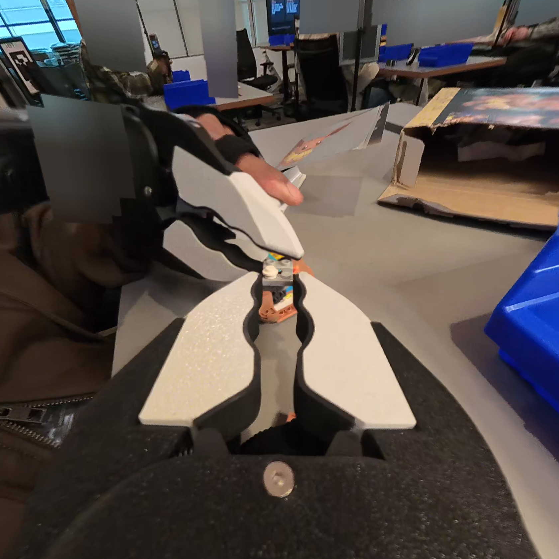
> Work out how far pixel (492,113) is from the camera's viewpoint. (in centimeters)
37.5 centimeters
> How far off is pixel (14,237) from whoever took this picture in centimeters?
28.0 centimeters
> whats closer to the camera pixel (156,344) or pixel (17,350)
pixel (156,344)
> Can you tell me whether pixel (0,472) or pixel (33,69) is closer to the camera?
pixel (0,472)
